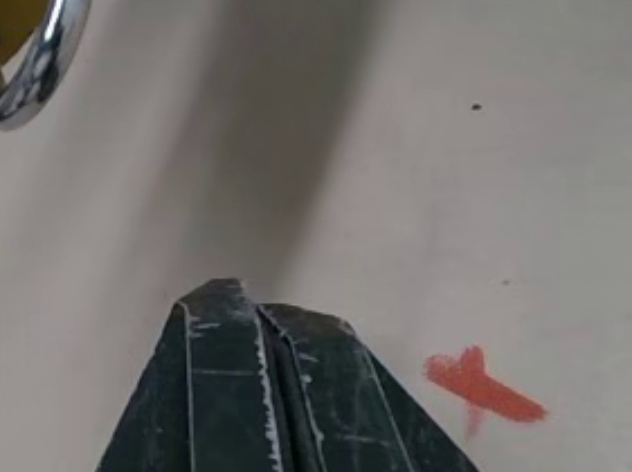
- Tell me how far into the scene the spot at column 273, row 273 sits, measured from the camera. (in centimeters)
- About 14 cm
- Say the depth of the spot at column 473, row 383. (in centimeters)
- About 12 cm
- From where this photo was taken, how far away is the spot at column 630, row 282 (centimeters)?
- About 12 cm
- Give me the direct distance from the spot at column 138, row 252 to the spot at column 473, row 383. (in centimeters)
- About 6 cm
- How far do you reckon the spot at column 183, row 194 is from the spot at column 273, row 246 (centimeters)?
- About 2 cm
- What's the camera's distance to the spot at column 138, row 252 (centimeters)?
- About 15 cm
